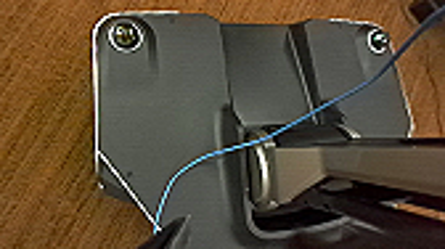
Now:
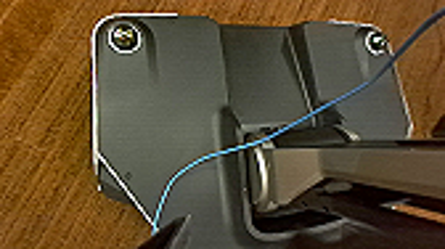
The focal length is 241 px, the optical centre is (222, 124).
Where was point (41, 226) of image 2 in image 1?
[39, 149]
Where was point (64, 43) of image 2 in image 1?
out of view
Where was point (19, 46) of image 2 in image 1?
out of view
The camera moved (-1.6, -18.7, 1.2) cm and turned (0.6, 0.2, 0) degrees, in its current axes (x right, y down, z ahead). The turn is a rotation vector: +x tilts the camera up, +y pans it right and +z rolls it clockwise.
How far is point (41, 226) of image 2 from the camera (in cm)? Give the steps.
In image 1: (39, 149)
Lens distortion: small
Without the rotation = (39, 149) rotated by (-0.6, -0.2, 0) degrees = (37, 152)
Parallax in y = 152 − 226 = -74 px
Pixels from centre = 152 − 124 = 28 px
Depth = (focal length × move down − pixels from centre × move ahead) ÷ parallax = (241 × (-18.7) − 28 × 1.2) ÷ (-74) = (-4506.7 − 33.6) ÷ (-74) = -4540.3 ÷ (-74) = 61.4 cm
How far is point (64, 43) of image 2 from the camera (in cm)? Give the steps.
In image 1: out of view, so can't triangulate
Depth ≈ 65.2 cm
